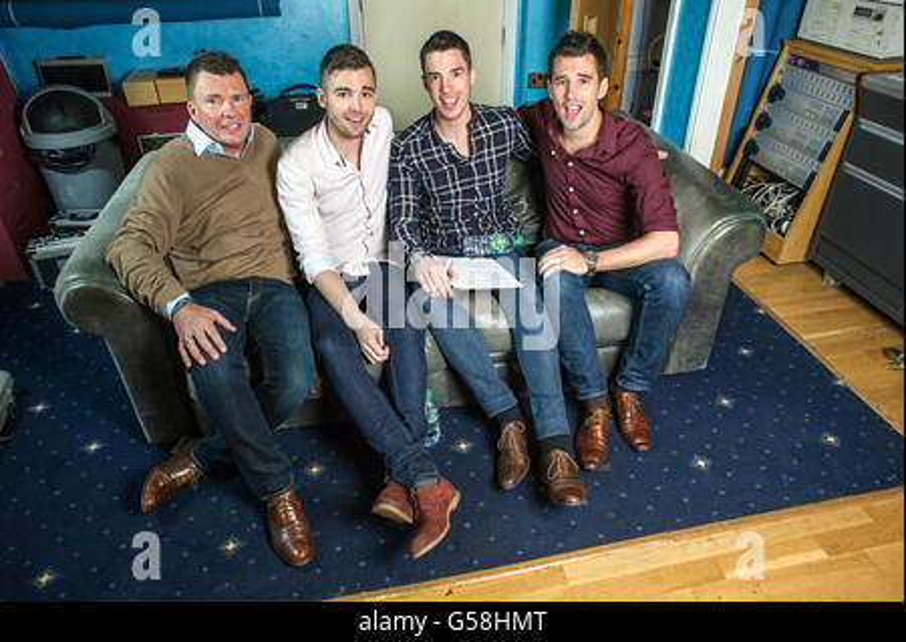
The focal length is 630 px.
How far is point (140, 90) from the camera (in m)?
3.246
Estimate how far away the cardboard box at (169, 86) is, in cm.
328.3
